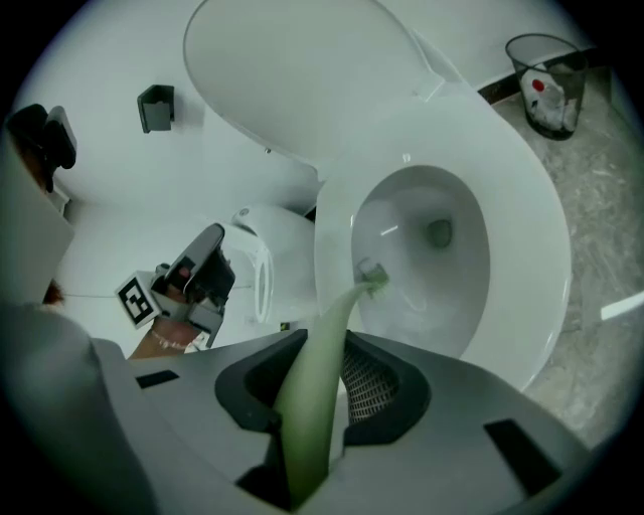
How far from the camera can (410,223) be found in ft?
1.18

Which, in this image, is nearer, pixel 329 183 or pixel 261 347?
pixel 261 347

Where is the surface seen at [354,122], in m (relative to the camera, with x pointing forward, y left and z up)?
(0.236, -0.061, 0.262)

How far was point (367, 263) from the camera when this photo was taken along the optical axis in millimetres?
303

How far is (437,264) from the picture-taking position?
33.2 cm

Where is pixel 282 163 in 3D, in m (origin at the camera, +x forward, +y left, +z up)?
(0.693, 0.208, 0.478)

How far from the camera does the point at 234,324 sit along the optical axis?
3.849 ft

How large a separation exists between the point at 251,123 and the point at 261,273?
2.545 feet

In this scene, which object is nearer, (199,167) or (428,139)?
(428,139)

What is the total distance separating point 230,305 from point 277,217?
3.196 feet

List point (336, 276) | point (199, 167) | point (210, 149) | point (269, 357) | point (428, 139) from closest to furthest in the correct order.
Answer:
point (269, 357), point (428, 139), point (336, 276), point (210, 149), point (199, 167)

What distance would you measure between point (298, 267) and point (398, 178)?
0.57 meters

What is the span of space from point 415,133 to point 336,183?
0.548ft

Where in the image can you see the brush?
(311, 402)

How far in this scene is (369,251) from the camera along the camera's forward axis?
31.5cm

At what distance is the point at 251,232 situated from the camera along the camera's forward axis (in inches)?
26.67

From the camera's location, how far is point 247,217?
2.203 feet

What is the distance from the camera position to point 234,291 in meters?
1.24
